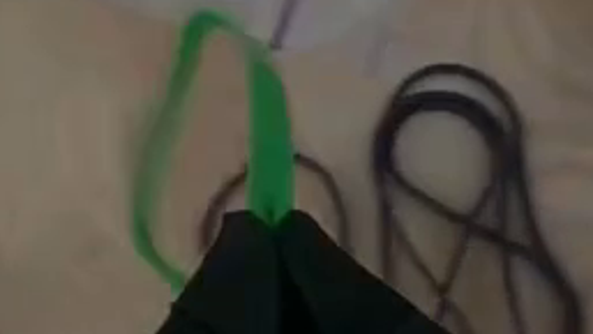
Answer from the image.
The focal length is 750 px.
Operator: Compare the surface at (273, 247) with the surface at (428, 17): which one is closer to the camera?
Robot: surface at (273, 247)
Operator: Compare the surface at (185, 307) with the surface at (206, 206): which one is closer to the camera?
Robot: surface at (185, 307)
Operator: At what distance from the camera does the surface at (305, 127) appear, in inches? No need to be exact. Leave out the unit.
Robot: 7
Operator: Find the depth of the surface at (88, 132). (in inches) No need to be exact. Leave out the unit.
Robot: 7
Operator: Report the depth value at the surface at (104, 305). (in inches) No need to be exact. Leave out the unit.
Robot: 7
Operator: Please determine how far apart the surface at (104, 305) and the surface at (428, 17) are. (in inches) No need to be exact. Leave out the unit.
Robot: 4
